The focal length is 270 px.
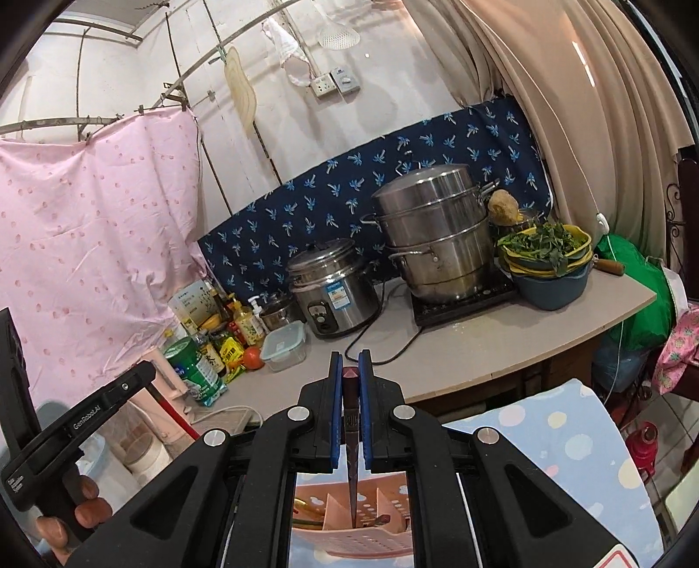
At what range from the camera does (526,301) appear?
0.583 m

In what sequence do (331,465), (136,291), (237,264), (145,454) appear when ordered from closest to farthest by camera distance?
(331,465) < (145,454) < (136,291) < (237,264)

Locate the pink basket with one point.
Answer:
(350,540)

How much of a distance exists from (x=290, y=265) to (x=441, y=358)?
1.647 feet

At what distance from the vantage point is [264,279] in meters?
1.149

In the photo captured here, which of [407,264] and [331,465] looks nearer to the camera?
[331,465]

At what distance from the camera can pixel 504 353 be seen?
473 millimetres

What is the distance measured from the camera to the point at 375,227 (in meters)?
0.971

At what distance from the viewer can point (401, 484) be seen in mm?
242

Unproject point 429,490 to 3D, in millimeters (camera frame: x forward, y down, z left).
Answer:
(45, 43, -17)

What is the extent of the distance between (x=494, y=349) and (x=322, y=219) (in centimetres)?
73.6

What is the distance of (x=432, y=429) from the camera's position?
68 millimetres

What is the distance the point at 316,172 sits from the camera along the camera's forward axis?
2.960 feet

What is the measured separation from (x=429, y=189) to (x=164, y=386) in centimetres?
82.5

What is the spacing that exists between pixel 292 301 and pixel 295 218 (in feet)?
1.037

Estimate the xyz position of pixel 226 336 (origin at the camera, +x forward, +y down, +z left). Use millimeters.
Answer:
(920, 159, 464)

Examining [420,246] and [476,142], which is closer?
[420,246]

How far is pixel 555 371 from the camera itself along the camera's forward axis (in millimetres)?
550
